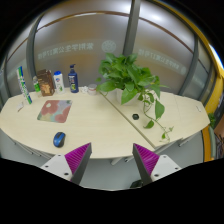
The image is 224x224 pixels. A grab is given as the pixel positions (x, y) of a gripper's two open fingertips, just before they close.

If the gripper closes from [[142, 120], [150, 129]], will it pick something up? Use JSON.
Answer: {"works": false, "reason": "slips"}

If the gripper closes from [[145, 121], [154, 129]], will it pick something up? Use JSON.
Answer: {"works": true}

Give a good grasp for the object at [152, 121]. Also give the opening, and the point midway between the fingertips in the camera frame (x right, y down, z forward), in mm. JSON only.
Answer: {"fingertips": [[146, 122], [152, 128]], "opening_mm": 56, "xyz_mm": [235, 88, 509]}

